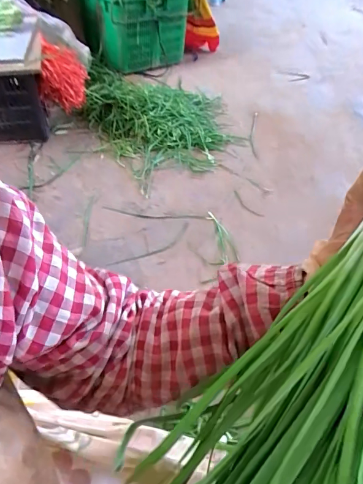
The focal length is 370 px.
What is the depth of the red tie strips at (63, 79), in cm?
136.5
